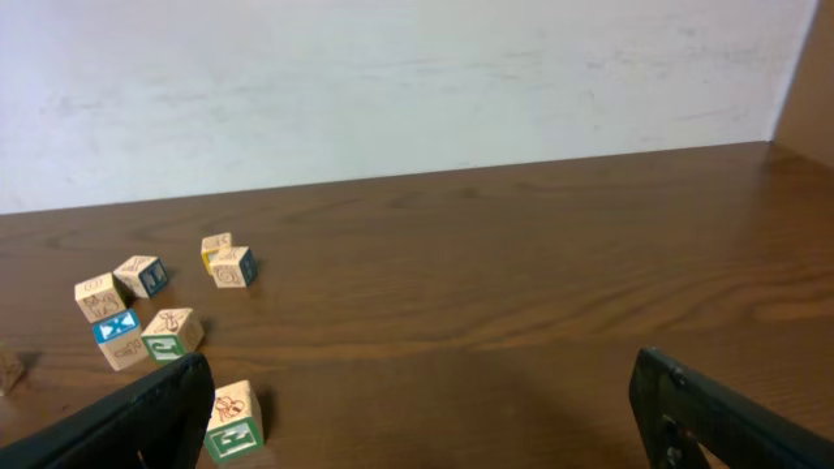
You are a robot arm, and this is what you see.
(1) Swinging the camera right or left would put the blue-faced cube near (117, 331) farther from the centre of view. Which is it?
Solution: right
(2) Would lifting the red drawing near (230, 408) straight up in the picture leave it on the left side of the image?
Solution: yes
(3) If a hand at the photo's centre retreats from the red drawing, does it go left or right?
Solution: right
